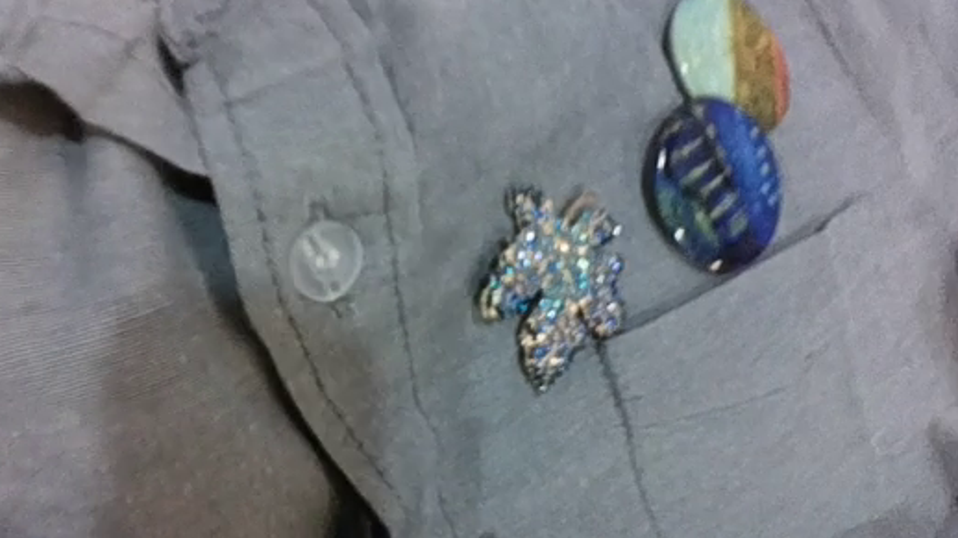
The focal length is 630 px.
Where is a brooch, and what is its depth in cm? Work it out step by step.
Position in the image: (553, 278)
Edge pixels: (543, 391), (560, 214)
Size in the image = sqrt((560 - 543)^2 + (391 - 214)^2) = 178 px
Real size: about 3.8 cm
Depth = focal length * real size / size in the image = 630 * 3.8 / 178 = 13.4 cm
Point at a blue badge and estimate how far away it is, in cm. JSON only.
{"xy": [711, 172], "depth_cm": 14.0}
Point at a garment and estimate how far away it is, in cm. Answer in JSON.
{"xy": [93, 409], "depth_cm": 7.0}
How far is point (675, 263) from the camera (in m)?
0.141
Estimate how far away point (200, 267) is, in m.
0.079
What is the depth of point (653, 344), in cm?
13.7
